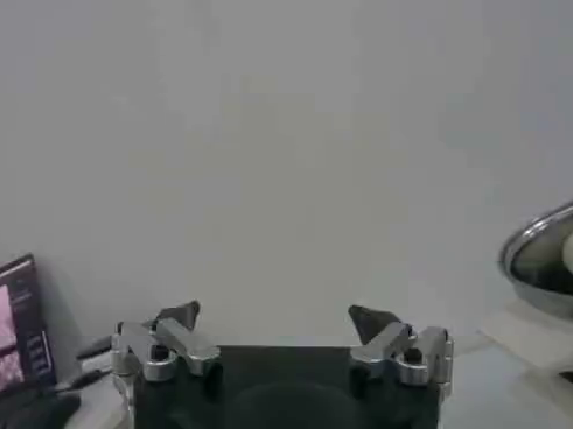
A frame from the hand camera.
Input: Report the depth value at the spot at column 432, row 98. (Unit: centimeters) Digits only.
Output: 60
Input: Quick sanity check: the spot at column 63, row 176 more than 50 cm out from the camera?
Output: Yep.
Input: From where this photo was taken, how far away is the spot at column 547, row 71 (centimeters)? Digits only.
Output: 56
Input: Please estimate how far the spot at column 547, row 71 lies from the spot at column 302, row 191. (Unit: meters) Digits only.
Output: 0.38
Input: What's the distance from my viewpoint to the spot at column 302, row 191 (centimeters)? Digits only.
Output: 65
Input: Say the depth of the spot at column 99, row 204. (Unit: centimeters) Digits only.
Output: 71
